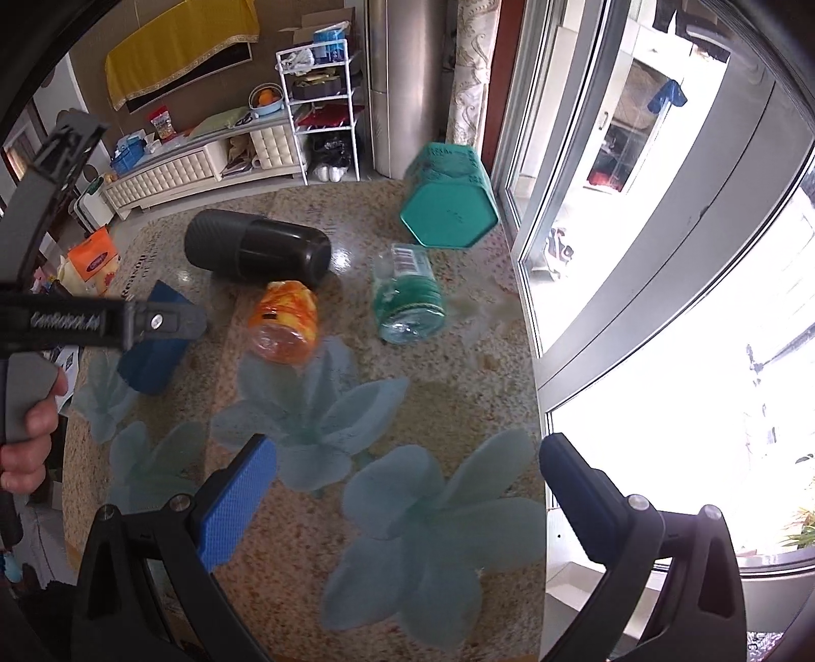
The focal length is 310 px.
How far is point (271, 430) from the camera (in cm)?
26.4
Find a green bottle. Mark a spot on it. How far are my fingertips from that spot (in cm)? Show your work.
Where the fingertips would meet: pixel (412, 431), depth ≈ 12.9 cm
Green bottle: pixel (408, 304), depth ≈ 24.9 cm
Ahead = object depth − fingertip depth = 24.9 − 12.9 = 12.0 cm
Right of the fingertips ≈ -0.2 cm
Down from the fingertips ≈ -6.9 cm
Straight-line distance = √(ahead² + right² + down²) = √(12.0² + (-0.2)² + (-6.9)²) = 13.8 cm
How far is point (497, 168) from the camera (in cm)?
136.4
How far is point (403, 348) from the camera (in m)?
0.301
